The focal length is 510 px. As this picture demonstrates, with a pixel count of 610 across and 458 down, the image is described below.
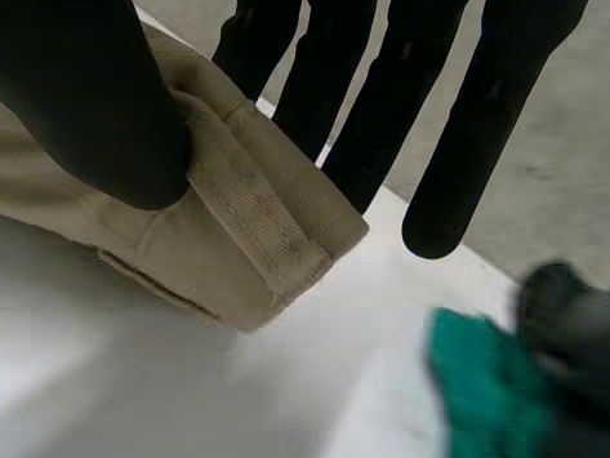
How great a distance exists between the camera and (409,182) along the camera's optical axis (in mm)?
609

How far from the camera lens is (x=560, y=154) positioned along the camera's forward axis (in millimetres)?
548

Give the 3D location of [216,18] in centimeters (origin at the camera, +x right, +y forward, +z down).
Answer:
(-11.4, 64.7, -26.8)

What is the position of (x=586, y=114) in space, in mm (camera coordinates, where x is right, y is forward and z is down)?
(284, 532, -116)

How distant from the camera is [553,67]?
532 mm

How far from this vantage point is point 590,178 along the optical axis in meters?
0.54

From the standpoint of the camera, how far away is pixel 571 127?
1.769 feet

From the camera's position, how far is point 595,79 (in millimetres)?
523

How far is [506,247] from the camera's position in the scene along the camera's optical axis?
0.59 meters

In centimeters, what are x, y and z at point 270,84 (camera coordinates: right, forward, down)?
(-4.4, 64.1, -18.1)

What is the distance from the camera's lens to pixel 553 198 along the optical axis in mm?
560

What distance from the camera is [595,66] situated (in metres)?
0.52
